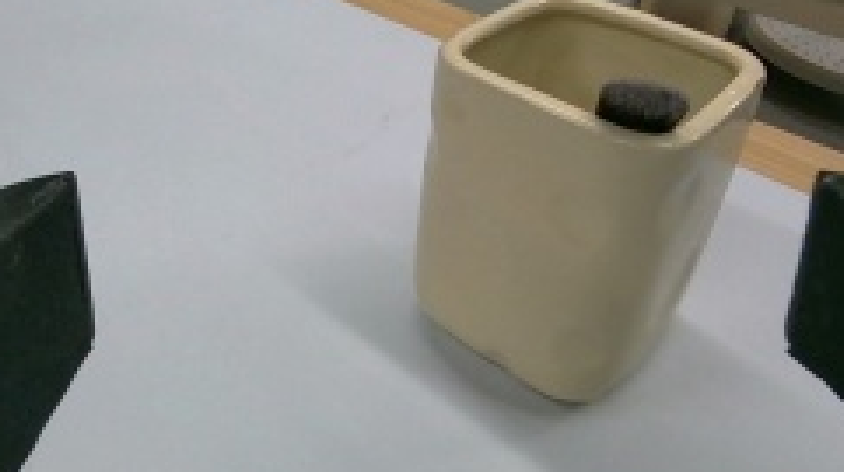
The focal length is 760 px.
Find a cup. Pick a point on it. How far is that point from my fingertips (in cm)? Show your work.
Where the fingertips would meet: pixel (433, 197), depth ≈ 11.2 cm
Cup: pixel (569, 197), depth ≈ 20.4 cm
Forward = object depth − fingertip depth = 20.4 − 11.2 = 9.2 cm
Right of the fingertips ≈ 4.4 cm
Down from the fingertips ≈ 0.5 cm
Total distance = √(forward² + right² + down²) = √(9.2² + 4.4² + 0.5²) = 10.2 cm
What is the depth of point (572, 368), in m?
0.232
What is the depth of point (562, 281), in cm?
21.7
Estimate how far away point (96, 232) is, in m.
0.312
